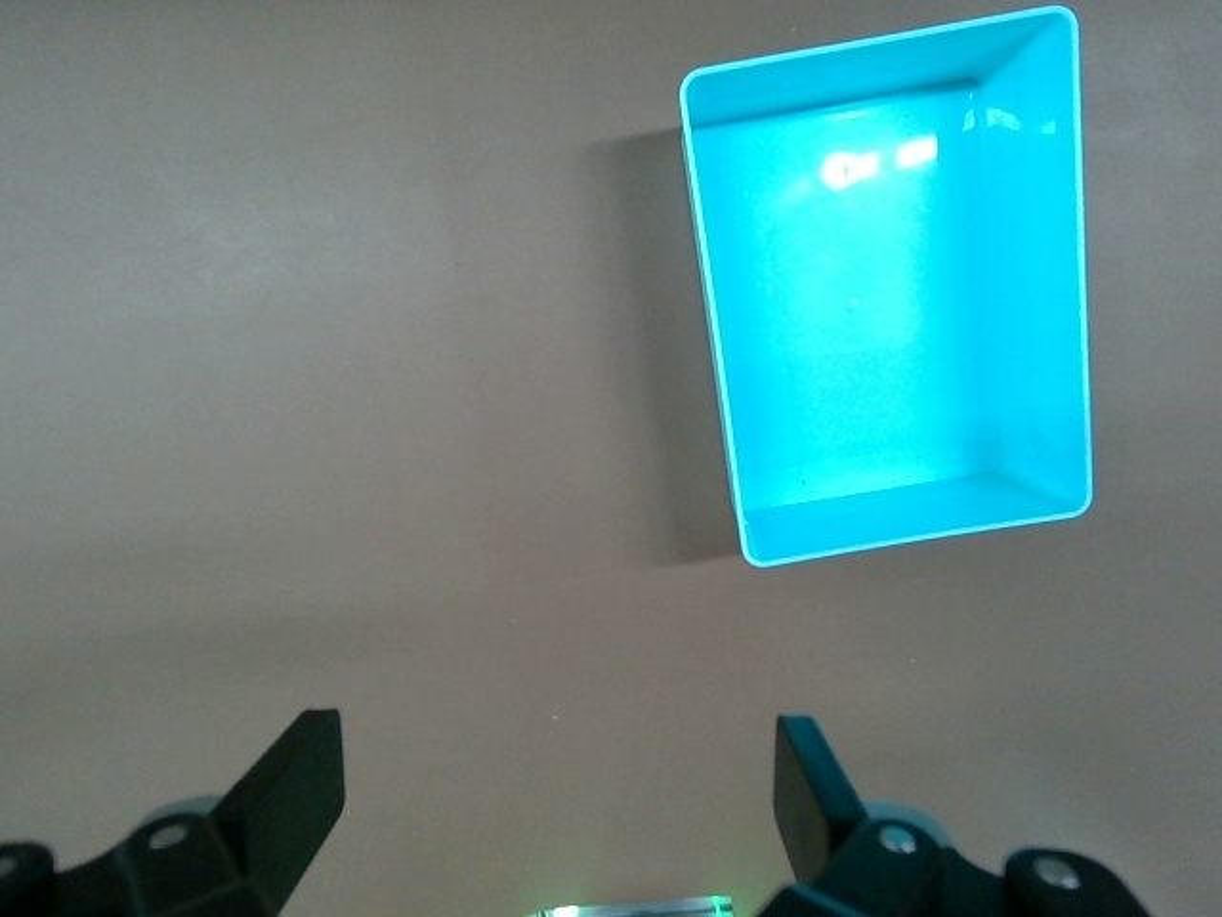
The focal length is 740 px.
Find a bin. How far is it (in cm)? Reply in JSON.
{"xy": [879, 325], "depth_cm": 57.3}
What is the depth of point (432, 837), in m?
0.665
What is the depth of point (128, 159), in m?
0.545
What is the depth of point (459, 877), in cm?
67.4
